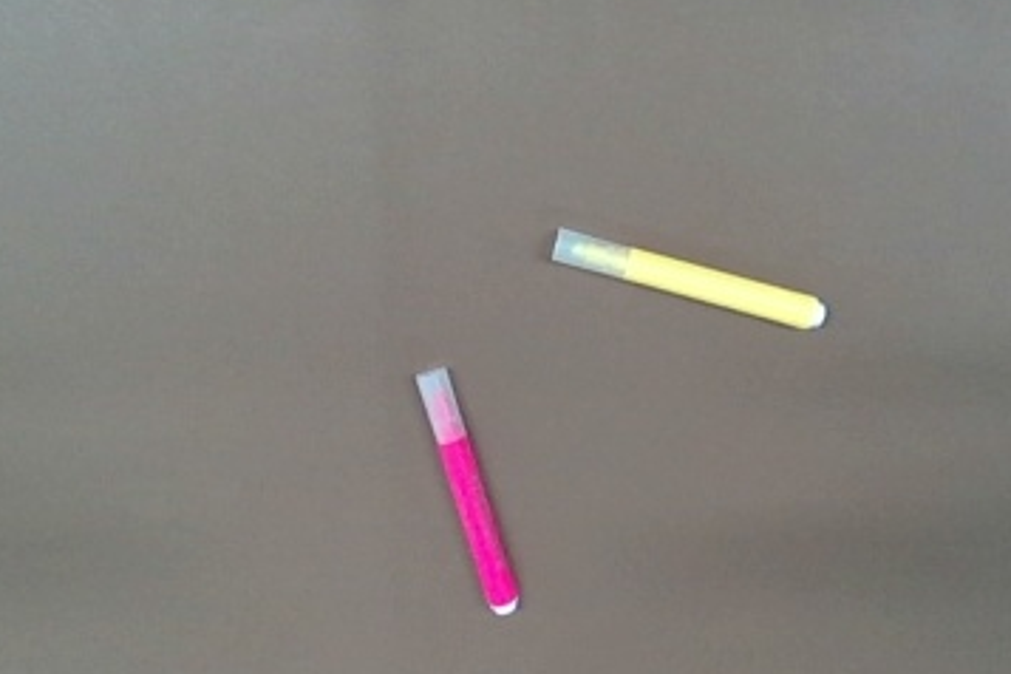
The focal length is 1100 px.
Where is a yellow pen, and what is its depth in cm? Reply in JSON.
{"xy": [601, 256], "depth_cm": 51.4}
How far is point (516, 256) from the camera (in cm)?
51.9
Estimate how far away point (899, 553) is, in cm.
56.3
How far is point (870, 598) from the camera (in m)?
0.571
